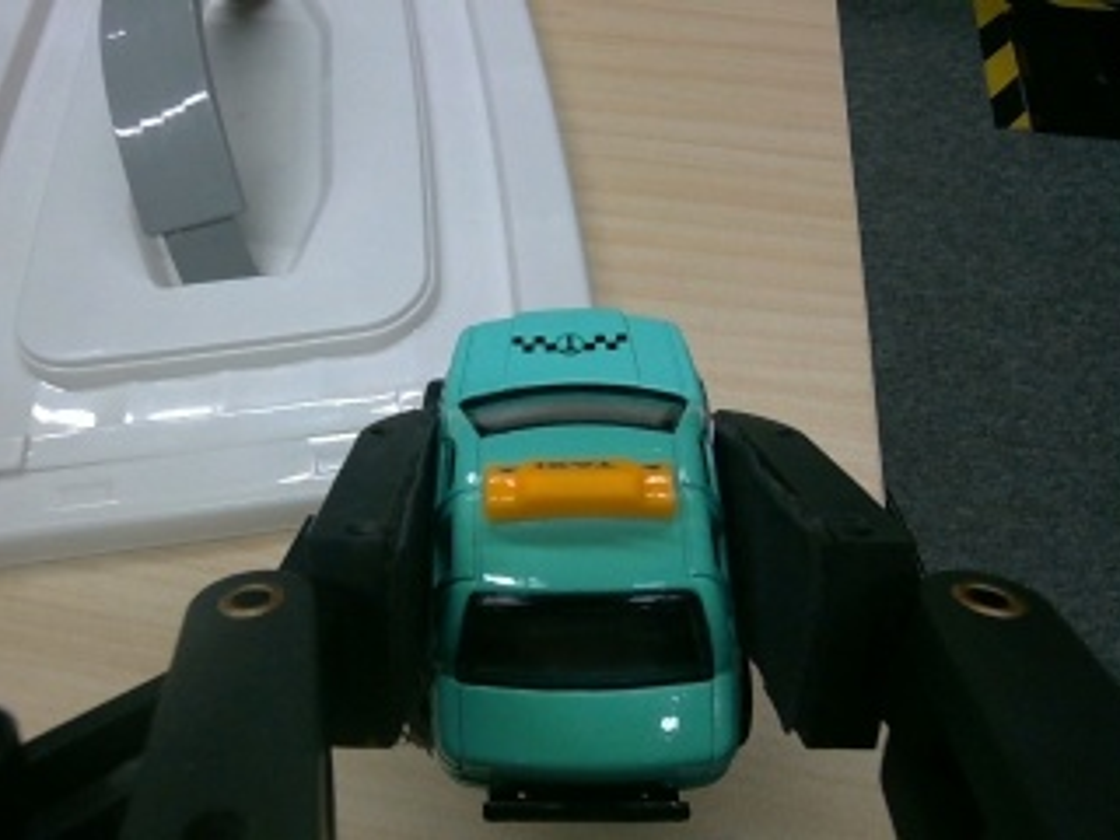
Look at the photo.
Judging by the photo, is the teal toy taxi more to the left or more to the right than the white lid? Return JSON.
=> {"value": "right"}
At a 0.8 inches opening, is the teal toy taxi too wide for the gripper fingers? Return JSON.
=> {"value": true}
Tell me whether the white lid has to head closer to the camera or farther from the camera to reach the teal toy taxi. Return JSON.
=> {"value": "closer"}
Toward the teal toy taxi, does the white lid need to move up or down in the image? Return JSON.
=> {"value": "down"}
